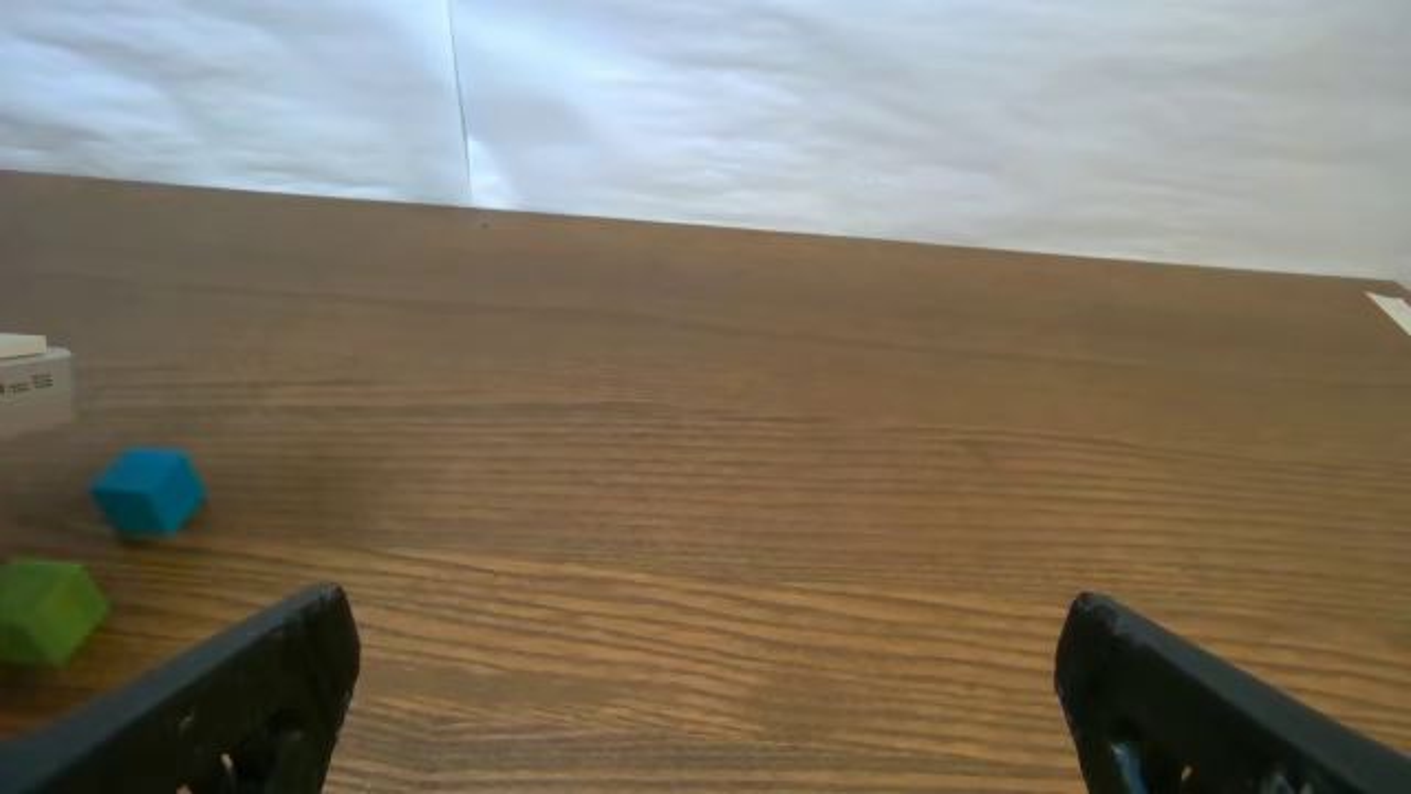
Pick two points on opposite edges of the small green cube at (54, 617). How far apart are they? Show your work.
Real span: about 3.7 cm
Edge pixels: (54, 561), (54, 664)
Apparent span = 664 - 561 = 103 px
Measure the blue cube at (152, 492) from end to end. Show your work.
Real span: about 3.8 cm
Edge pixels: (120, 460), (183, 524)
Apparent span = sqrt((183 - 120)^2 + (524 - 460)^2) = 90 px
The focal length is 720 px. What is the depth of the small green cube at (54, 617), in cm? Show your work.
Depth = focal length * real span / apparent span = 720 * 3.7 / 103 = 25.9 cm
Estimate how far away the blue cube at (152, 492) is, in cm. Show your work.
Depth = focal length * real span / apparent span = 720 * 3.8 / 90 = 30.4 cm
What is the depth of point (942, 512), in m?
0.35
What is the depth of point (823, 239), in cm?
60.8
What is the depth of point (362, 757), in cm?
24.1
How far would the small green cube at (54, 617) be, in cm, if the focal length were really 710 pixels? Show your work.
Depth = focal length * real span / apparent span = 710 * 3.7 / 103 = 25.5 cm
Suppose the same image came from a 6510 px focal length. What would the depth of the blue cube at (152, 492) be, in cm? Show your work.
Depth = focal length * real span / apparent span = 6510 * 3.8 / 90 = 274.9 cm
